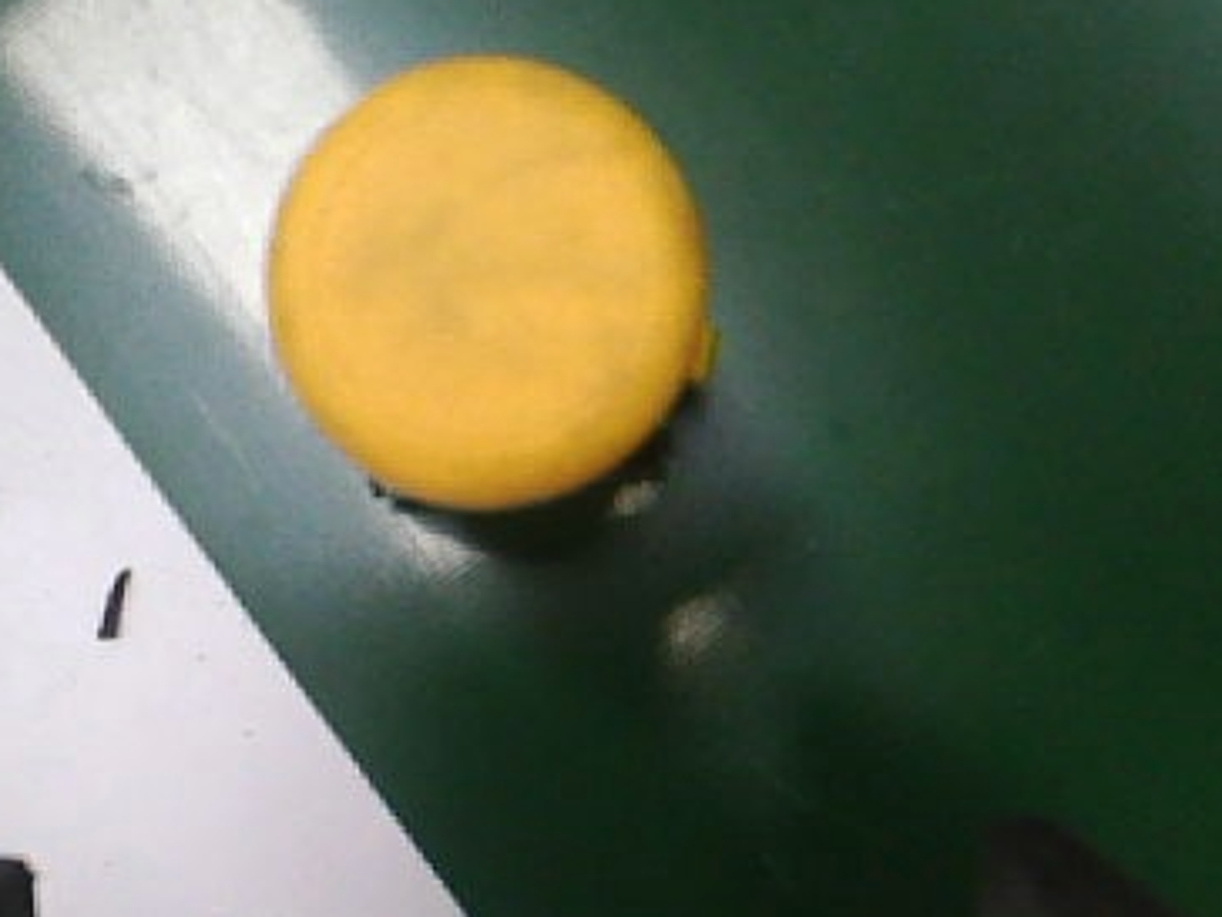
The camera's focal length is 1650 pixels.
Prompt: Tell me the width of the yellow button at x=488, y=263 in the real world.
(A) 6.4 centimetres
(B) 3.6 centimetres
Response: (B) 3.6 centimetres

